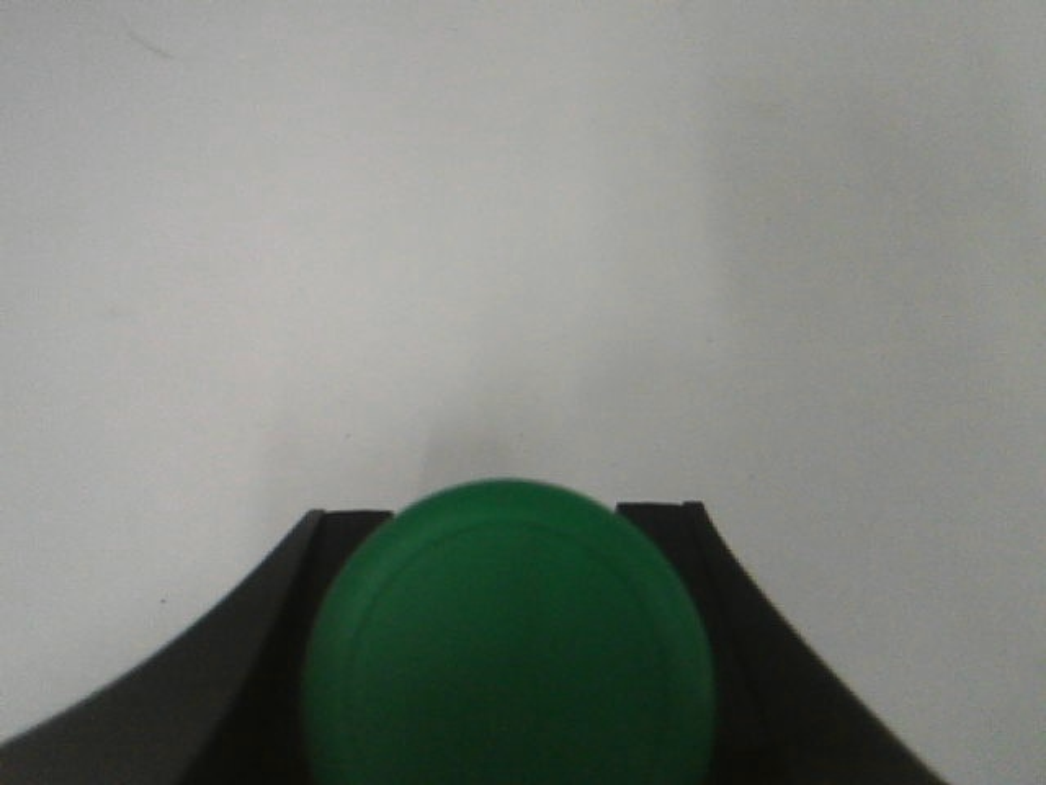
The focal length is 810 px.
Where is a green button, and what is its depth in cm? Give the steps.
Location: (510, 638)
Edge pixels: (314, 632), (703, 632)
Size in the image = 703 − 314 = 389 px
Real size ≈ 3.8 cm
Distance from the camera = focal length × real size ÷ size in the image = 810 × 3.8 ÷ 389 = 7.9 cm
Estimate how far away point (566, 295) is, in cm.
18.1
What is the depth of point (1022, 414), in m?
0.176
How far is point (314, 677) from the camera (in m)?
0.077
